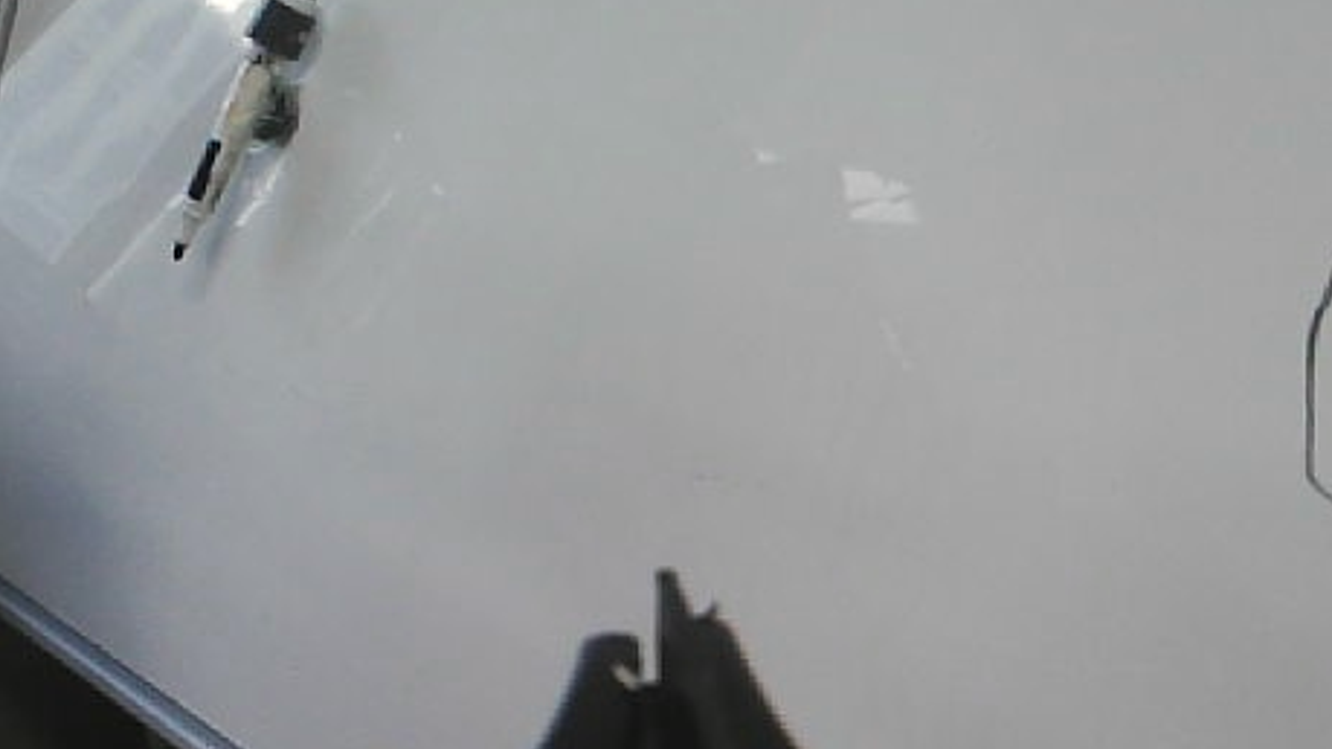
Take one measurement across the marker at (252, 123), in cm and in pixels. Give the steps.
Physical size ≈ 3.0 cm
Edges: (223, 112), (287, 137)
Size in pixels = sqrt((287 - 223)^2 + (137 - 112)^2) = 69 px
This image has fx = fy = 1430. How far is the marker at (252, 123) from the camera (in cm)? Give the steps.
Depth = focal length * physical size / size in pixels = 1430 * 3.0 / 69 = 62.2 cm
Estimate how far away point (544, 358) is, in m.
0.55
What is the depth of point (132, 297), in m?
0.70
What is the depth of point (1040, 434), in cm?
43.4
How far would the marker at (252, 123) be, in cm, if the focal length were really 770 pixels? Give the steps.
Depth = focal length * physical size / size in pixels = 770 * 3.0 / 69 = 33.5 cm
